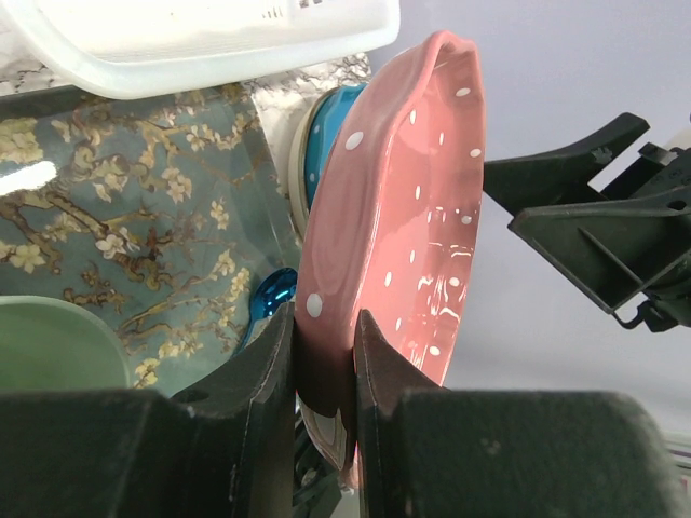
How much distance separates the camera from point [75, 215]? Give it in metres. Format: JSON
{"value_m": 0.246}

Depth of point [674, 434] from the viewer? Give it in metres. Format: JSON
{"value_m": 0.653}

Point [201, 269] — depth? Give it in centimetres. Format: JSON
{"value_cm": 32.6}

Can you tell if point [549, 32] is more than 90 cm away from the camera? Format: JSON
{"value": false}

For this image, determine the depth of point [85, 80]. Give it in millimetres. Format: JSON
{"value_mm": 157}

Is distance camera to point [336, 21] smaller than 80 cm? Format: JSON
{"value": true}

